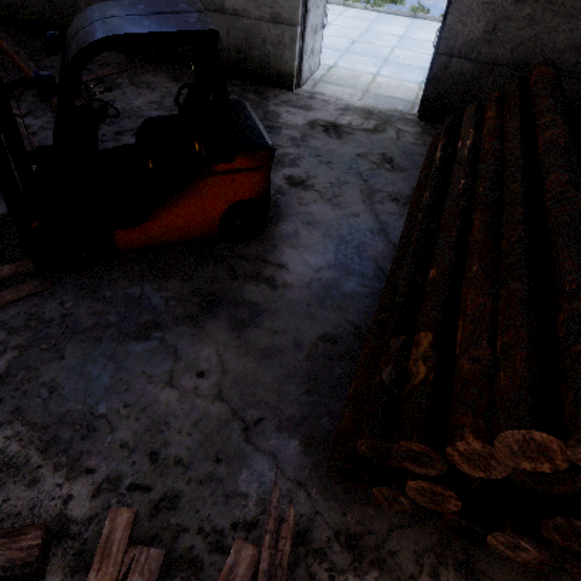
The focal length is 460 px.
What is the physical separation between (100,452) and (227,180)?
2.65 metres

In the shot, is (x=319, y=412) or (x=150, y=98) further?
(x=150, y=98)

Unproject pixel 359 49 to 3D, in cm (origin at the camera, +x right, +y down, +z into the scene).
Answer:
(168, -593, 1047)

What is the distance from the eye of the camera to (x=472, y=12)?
6.40 metres

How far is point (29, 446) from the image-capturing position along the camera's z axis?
11.9ft

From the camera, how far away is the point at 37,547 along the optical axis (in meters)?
3.01

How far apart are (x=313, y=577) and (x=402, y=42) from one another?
11.7m

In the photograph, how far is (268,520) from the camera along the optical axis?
11.1ft

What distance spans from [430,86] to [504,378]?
624 cm

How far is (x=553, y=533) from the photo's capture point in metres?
2.85

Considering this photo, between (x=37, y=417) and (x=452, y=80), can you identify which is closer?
(x=37, y=417)

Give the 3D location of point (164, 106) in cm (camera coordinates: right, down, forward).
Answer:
(-220, -324, 753)

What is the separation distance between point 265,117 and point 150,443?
5670 mm

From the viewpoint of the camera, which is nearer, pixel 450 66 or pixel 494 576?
pixel 494 576

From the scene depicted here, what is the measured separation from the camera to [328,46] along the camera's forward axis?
34.3 ft

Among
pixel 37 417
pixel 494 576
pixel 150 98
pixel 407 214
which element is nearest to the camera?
pixel 494 576

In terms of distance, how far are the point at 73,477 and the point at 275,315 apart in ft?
7.03

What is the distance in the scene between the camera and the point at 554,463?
8.08 ft

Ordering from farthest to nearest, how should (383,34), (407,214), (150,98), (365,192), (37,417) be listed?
1. (383,34)
2. (150,98)
3. (365,192)
4. (407,214)
5. (37,417)

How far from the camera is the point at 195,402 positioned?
3.96 m

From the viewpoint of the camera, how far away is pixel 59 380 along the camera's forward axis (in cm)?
399

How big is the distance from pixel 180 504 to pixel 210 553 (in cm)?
38

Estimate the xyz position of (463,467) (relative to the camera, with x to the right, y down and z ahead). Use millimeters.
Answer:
(1006, 1007, 2847)
